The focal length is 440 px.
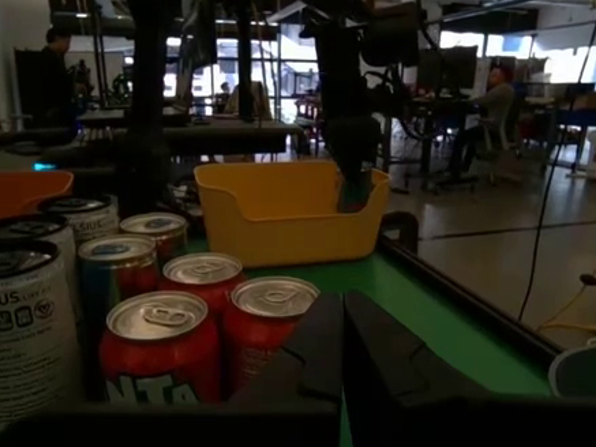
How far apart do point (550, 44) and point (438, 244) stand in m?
3.739

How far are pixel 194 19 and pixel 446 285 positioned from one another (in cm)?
109.2

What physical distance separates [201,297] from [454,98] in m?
4.816

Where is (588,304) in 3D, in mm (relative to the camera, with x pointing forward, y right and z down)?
(2367, 1534, 430)

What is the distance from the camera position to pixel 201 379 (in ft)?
0.762

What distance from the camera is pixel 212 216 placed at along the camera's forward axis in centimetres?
53.2

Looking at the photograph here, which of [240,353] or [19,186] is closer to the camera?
[240,353]

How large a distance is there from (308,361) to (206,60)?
1.278 meters

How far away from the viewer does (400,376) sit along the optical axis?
6.5cm

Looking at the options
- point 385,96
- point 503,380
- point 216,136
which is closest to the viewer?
point 503,380

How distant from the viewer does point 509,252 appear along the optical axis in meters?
3.039

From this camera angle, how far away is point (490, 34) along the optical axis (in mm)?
5316

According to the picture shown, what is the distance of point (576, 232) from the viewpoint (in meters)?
3.490

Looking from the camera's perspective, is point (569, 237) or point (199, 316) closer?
point (199, 316)

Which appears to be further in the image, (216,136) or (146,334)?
(216,136)

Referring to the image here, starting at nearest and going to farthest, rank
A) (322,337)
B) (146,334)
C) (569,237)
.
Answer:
(322,337) < (146,334) < (569,237)

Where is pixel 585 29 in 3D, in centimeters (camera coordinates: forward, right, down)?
(519.0, 328.8, -222.2)

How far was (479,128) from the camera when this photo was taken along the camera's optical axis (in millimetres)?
4883

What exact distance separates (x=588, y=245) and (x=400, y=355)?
3.775 meters

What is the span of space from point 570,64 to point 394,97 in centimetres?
572.9

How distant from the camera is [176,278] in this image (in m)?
0.282

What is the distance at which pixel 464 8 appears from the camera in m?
5.291

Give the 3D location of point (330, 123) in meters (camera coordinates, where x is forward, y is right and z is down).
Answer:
(0.545, 0.039, -0.122)
